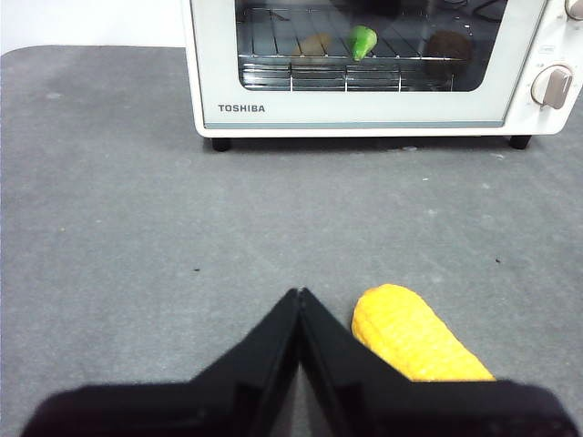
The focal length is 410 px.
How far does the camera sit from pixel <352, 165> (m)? Around 0.410 m.
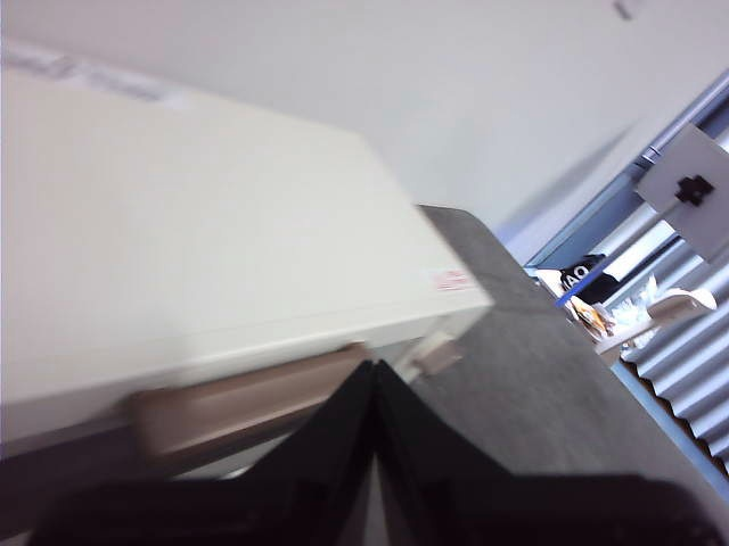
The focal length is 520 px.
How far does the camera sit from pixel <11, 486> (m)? Around 0.212 m.
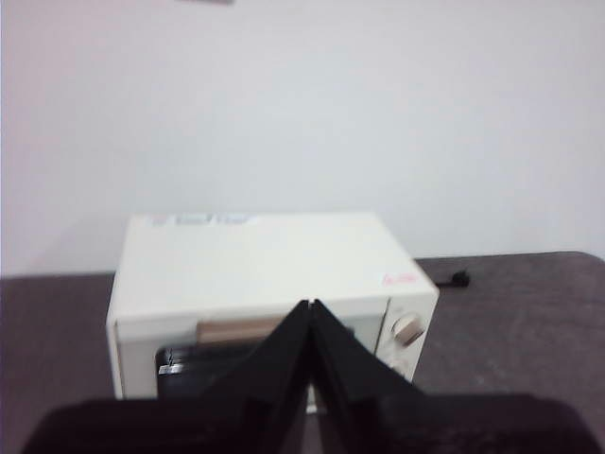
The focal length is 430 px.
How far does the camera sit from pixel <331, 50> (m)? Around 0.719 m.
